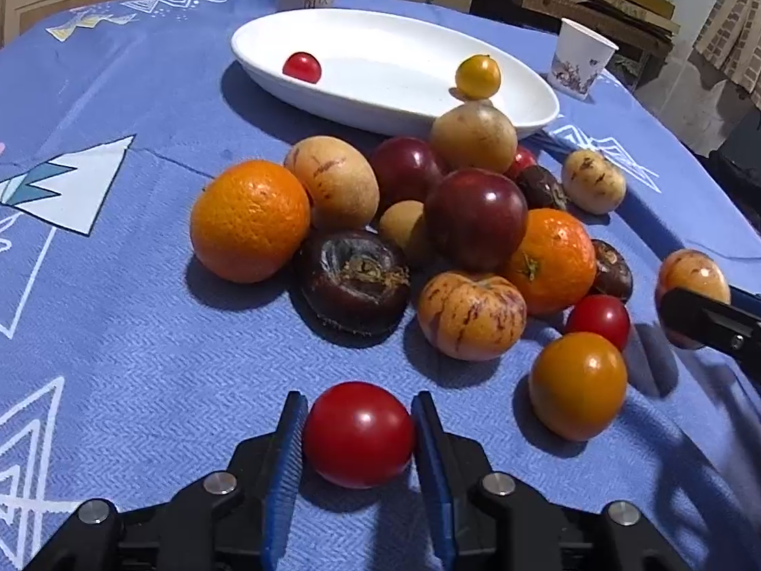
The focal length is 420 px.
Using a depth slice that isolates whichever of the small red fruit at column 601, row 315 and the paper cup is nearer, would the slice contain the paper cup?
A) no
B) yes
A)

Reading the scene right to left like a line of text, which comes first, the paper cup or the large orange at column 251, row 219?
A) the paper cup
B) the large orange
A)

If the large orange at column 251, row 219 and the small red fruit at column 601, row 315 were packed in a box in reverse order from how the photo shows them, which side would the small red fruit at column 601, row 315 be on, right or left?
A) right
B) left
B)

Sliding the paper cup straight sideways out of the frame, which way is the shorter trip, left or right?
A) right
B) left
A)

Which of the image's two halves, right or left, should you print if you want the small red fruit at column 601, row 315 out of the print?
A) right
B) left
B)

